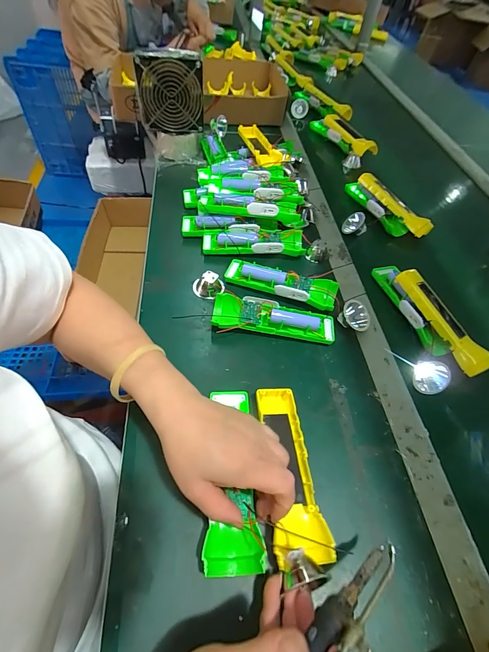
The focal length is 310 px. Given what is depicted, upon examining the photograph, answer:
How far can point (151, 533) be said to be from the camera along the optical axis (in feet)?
0.932

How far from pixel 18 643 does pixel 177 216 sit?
1.833 feet

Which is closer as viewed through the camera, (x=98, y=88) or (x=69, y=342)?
(x=69, y=342)

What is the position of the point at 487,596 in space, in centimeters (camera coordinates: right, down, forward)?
(21.7, 24.2, 27.9)

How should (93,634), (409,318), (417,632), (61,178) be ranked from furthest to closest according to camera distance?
(61,178) → (409,318) → (93,634) → (417,632)

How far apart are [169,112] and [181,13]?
773 millimetres

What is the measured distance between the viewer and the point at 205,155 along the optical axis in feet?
2.230

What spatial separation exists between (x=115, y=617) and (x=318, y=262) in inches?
19.33

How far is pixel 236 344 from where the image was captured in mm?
417

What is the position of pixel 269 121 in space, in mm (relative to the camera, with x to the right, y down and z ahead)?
(63, -518, 794)

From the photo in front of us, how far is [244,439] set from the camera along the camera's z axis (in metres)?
0.252

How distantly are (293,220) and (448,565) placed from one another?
1.536 feet

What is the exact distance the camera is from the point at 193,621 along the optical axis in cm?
25.5

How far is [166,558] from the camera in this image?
0.276 m

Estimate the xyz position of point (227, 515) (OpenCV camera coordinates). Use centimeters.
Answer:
(-1.4, 15.2, 25.1)

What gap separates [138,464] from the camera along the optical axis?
31.7cm

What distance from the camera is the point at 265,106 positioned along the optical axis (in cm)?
75.5

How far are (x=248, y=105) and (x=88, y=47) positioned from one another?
20.44 inches

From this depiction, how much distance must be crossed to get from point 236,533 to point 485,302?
2.598 ft

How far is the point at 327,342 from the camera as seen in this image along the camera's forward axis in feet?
1.361

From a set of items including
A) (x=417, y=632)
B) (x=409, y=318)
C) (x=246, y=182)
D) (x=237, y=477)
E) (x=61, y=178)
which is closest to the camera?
(x=237, y=477)

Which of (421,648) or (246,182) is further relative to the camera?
(246,182)

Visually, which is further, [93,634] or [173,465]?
[93,634]
